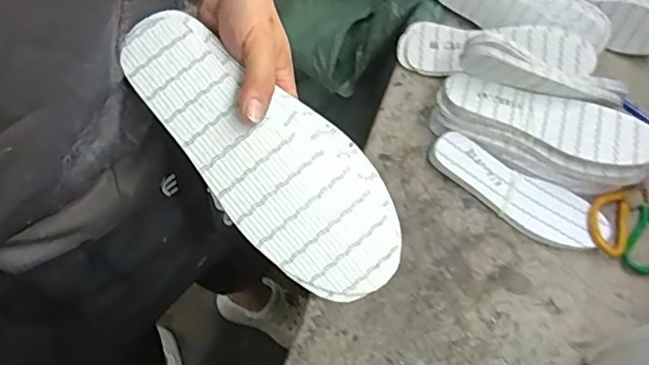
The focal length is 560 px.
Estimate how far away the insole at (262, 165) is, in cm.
38.6
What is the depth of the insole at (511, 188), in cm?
69.9
